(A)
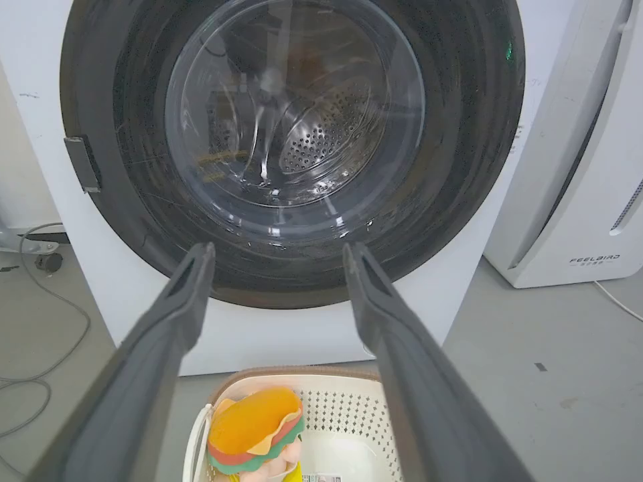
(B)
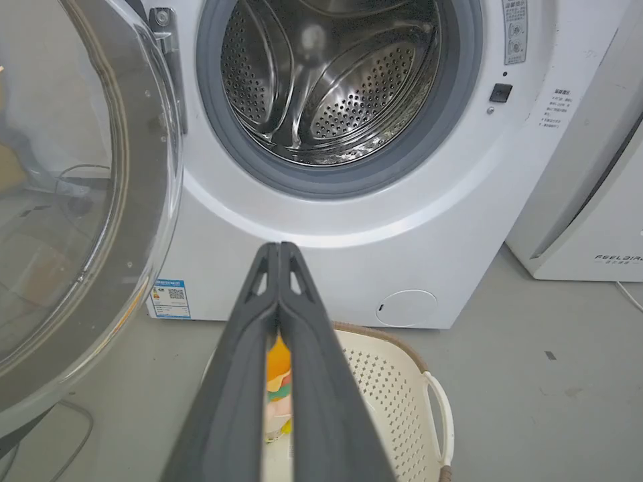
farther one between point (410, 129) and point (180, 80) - Point (410, 129)
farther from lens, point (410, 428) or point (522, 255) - Point (522, 255)
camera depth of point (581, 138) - 737 mm
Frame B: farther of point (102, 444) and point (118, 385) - Point (118, 385)
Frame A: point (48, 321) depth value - 709 mm
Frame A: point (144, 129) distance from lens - 333 mm
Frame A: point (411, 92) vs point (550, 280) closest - Point (411, 92)
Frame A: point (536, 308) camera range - 850 mm
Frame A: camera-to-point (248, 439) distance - 408 mm
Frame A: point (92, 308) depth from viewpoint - 749 mm
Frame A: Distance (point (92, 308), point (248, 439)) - 590 mm
